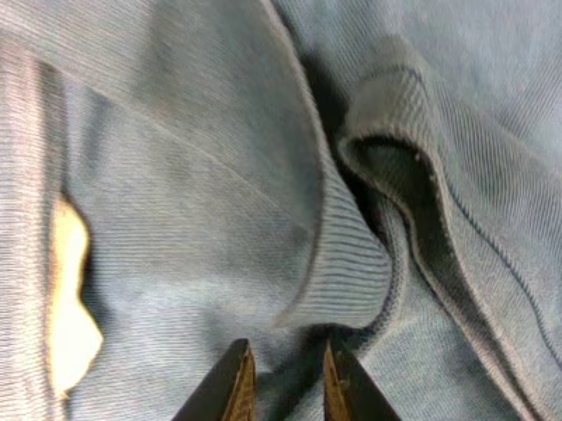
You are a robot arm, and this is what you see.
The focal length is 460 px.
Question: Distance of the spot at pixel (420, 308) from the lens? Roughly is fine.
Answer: 15 cm.

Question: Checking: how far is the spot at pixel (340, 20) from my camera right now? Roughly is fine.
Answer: Looks like 13 cm.

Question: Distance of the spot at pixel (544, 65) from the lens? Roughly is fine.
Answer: It's roughly 15 cm from the lens.

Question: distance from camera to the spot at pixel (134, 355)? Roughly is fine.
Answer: That's 13 cm.

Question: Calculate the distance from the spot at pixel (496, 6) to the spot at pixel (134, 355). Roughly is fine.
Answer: It's about 15 cm.

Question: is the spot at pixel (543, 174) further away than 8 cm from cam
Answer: Yes.

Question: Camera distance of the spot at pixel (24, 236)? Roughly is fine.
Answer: The spot at pixel (24, 236) sits about 11 cm away.

